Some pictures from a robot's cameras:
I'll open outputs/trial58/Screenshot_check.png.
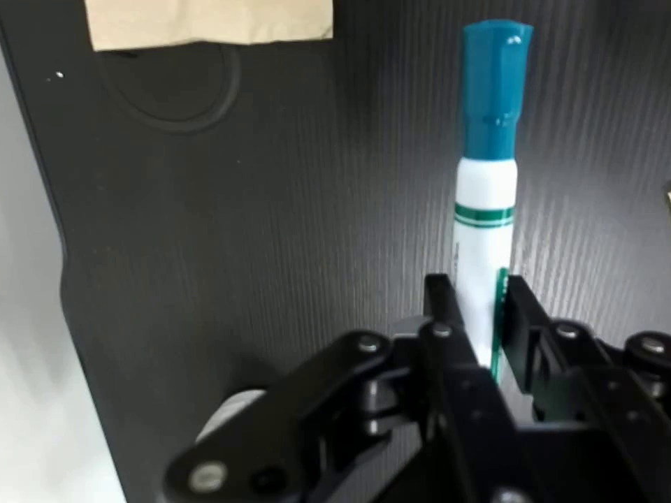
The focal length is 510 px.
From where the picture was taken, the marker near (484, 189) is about 14.0 centimeters away.
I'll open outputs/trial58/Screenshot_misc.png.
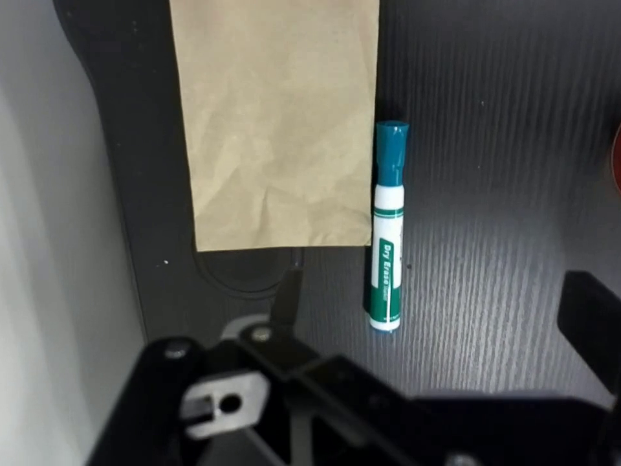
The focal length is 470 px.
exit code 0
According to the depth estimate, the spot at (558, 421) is 8.7 centimeters from the camera.
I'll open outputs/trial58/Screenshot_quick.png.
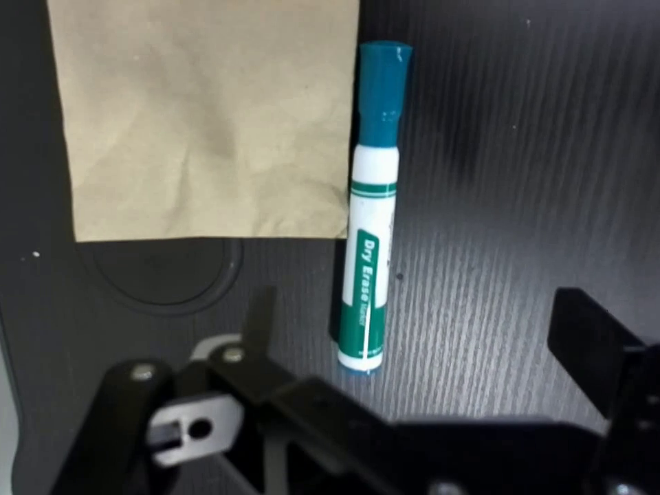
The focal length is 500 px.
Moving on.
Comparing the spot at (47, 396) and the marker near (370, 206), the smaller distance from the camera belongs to the marker near (370, 206).
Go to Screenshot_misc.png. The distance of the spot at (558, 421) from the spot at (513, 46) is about 22.5 centimeters.
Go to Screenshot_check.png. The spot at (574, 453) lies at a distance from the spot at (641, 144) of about 21.8 centimeters.
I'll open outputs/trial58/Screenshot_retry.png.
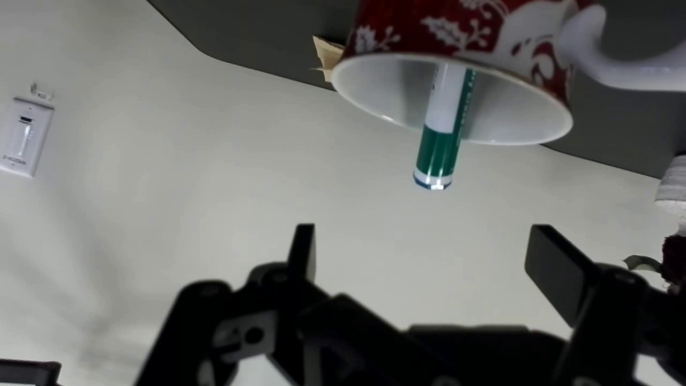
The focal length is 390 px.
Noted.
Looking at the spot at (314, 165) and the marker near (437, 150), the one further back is the spot at (314, 165).
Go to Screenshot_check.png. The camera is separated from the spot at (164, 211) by 29.4 centimeters.
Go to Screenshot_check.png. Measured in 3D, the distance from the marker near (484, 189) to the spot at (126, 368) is 29.5 centimeters.
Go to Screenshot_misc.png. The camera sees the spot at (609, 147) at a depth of 26.9 centimeters.
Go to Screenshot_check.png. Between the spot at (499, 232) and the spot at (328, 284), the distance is 17.3 centimeters.
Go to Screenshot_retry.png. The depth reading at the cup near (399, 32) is 12.6 centimeters.
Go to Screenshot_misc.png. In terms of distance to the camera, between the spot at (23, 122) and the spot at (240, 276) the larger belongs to the spot at (23, 122).
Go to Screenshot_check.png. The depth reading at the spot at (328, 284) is 30.7 centimeters.
